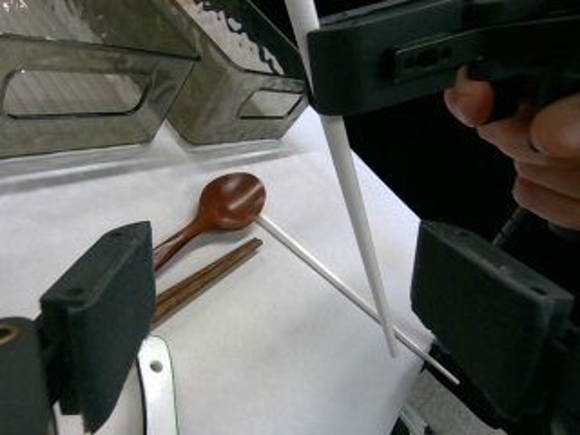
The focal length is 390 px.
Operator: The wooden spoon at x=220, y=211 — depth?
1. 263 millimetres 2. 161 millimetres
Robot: 1.
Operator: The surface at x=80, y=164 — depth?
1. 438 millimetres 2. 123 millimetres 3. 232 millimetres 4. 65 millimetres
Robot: 3.
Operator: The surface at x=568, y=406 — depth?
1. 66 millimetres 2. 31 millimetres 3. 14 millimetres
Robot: 1.
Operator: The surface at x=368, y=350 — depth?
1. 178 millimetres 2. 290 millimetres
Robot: 2.
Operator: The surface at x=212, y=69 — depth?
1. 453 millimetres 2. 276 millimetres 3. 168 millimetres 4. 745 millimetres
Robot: 2.
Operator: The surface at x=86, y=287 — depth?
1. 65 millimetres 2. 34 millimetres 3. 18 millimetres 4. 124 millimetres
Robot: 1.
